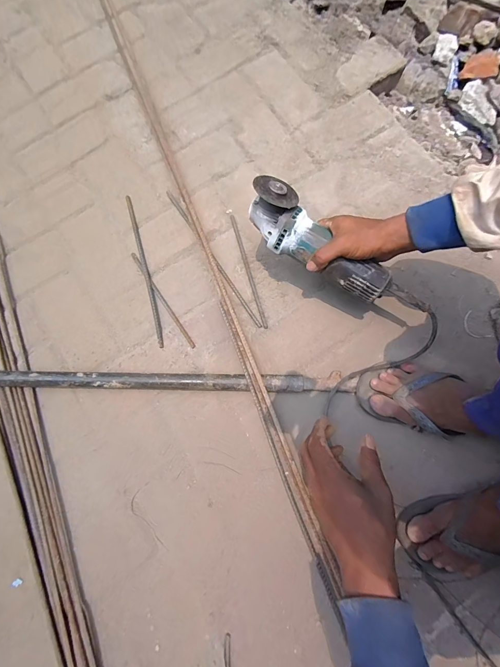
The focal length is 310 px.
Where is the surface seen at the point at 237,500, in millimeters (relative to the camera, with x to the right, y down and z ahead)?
(-22, 277, 506)

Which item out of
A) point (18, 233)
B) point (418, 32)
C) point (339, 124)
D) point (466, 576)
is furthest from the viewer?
point (418, 32)

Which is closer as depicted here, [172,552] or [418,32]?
[172,552]

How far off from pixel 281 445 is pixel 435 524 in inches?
9.77

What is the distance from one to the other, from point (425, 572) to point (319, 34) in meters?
1.100

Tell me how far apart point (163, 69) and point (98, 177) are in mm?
297

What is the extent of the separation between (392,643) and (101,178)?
0.835 m

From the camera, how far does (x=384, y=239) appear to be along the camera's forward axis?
44.1 cm

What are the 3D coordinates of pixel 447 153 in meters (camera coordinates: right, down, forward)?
(0.448, -0.408, 0.754)

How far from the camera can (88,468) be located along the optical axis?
0.507 m

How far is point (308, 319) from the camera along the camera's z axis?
22.93 inches

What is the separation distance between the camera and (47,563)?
467 mm

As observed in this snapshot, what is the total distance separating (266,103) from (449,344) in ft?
2.072

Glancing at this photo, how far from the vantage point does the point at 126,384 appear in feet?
1.704

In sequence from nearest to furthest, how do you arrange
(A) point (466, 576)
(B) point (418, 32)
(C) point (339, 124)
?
(A) point (466, 576)
(C) point (339, 124)
(B) point (418, 32)

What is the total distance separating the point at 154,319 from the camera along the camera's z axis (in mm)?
588

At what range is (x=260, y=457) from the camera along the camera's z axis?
1.728 feet

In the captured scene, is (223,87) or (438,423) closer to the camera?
(438,423)

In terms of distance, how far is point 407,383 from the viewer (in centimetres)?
51.6

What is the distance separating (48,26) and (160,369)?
0.885m

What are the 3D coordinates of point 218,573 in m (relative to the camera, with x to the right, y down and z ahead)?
(-0.052, 0.381, 0.478)

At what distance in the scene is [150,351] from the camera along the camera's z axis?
570 millimetres
